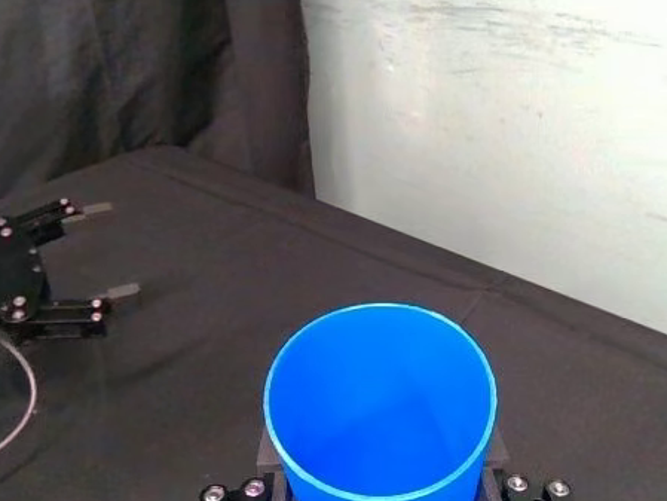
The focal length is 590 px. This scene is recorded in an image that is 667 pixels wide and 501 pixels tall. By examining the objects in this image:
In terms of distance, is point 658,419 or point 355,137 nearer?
point 658,419

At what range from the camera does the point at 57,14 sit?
2.326ft

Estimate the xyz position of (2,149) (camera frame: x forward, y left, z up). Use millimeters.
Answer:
(744, 419, 128)

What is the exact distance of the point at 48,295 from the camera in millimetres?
359

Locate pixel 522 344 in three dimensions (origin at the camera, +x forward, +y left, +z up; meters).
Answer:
(0.441, -0.143, -0.071)

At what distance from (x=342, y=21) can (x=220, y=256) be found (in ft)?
1.615

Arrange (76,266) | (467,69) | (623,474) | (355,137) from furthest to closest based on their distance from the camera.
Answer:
(355,137)
(467,69)
(76,266)
(623,474)

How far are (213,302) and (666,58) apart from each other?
1.689 feet

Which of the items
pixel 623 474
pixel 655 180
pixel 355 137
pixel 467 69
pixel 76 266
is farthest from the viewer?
pixel 355 137

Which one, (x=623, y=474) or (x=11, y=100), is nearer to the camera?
(x=623, y=474)

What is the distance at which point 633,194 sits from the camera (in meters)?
0.676

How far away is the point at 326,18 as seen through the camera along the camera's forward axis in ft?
3.024

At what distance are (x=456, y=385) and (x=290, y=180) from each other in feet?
2.405

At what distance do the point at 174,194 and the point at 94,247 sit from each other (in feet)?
0.432

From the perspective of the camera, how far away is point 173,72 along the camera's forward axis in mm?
823

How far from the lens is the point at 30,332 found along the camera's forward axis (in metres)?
0.348

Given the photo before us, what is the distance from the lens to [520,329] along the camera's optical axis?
45.4 cm

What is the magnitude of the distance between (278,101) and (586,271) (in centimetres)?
48.3

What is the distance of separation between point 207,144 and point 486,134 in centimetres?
42.3

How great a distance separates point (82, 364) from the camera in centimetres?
46.6

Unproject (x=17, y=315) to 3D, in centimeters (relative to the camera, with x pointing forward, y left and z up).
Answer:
(33.8, 18.2, -3.8)

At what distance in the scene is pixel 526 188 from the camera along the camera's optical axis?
78.2 centimetres

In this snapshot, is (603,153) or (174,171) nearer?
(603,153)
